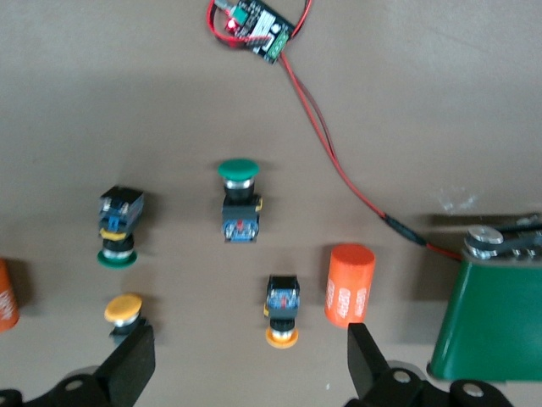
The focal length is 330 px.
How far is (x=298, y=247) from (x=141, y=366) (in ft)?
0.808

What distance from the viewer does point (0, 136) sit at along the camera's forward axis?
12.26 inches

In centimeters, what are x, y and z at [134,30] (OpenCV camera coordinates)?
(-11.8, -14.9, 27.6)

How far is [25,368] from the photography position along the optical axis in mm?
438

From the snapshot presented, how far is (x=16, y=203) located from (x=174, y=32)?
24.3cm

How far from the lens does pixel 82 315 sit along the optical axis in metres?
0.403

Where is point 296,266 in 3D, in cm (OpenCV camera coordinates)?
(2.7, 6.8, 37.7)

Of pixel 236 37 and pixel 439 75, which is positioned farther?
pixel 439 75

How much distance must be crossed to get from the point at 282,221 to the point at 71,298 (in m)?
0.273

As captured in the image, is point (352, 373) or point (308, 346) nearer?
point (352, 373)

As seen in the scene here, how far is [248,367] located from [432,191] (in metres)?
0.323

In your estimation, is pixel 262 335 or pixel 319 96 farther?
pixel 262 335

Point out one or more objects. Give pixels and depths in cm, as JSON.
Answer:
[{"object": "orange cylinder", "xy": [350, 285], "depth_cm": 33.3}, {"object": "small circuit board", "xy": [254, 17], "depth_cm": 26.4}]

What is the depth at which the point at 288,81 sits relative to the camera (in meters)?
0.294

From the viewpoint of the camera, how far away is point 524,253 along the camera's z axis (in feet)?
0.985

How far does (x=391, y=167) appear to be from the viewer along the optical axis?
327 mm

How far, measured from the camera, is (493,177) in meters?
0.332

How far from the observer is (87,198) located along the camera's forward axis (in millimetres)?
339
